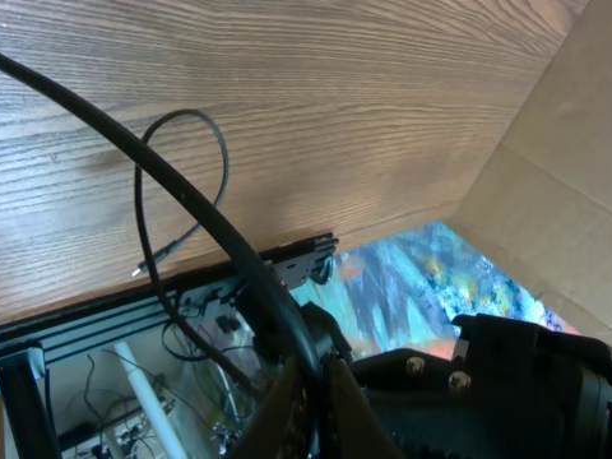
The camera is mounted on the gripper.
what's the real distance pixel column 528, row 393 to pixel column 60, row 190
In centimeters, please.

Measured point to point, pixel column 528, row 393 and pixel column 60, row 190 are 32.8 centimeters apart.

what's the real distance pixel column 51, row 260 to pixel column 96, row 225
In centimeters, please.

Measured point to point, pixel column 51, row 260 and pixel column 96, row 225 are 4.6 centimeters apart.

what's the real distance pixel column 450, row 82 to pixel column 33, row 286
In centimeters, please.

Measured point to point, pixel column 450, row 82 and pixel column 33, row 286 are 52.5 centimeters apart.

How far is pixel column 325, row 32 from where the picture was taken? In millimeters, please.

Pixel column 325, row 32 lies at roughly 369 millimeters from the camera.

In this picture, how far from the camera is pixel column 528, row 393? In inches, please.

Pixel column 528, row 393 is at a depth of 4.5 inches.

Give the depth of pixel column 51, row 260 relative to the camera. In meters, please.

The distance between the lens and pixel column 51, row 260 is 0.351 meters.

